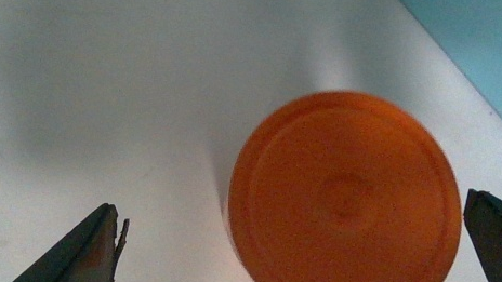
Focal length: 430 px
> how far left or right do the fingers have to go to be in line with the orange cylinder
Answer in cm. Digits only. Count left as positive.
-1.3
